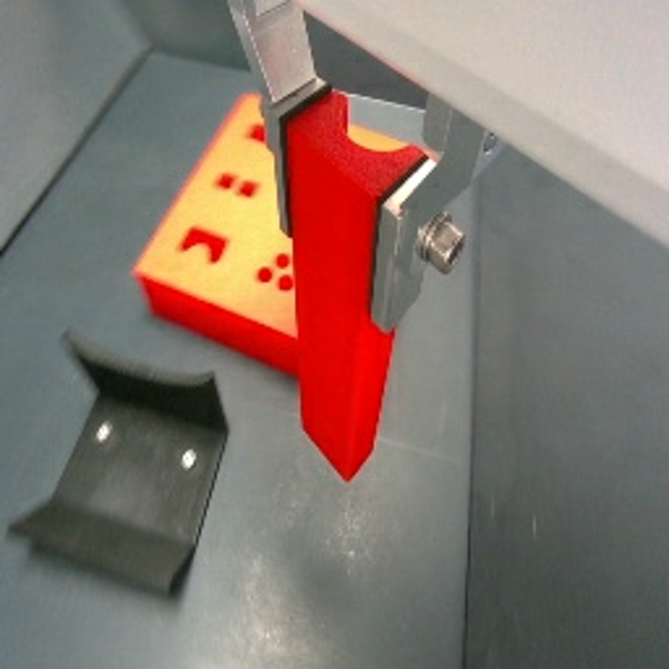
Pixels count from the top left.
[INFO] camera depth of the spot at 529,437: 314 millimeters
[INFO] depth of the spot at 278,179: 145 millimeters
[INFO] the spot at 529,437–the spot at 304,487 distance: 180 millimeters
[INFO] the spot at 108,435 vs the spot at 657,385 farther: the spot at 108,435
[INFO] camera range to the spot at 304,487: 337 millimeters
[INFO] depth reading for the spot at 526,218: 414 millimeters
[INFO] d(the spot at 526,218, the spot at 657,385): 189 millimeters
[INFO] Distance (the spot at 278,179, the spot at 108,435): 277 millimeters
